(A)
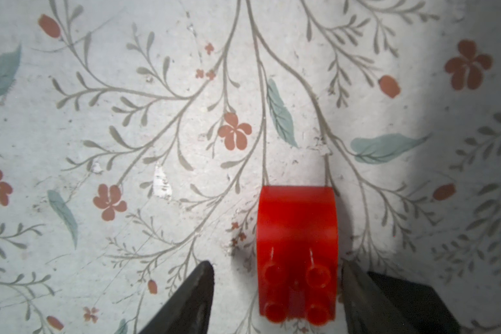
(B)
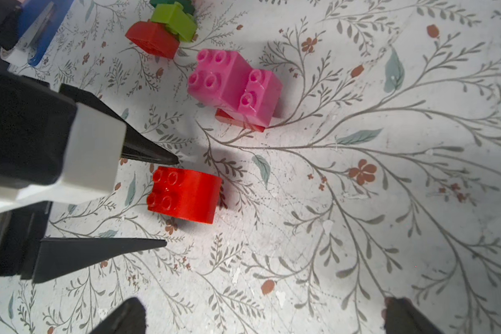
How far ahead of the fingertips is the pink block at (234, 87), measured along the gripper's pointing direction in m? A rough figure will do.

0.12

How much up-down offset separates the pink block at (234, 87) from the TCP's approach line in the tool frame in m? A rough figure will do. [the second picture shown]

up 0.04

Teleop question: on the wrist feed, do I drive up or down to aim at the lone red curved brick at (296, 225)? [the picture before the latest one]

up

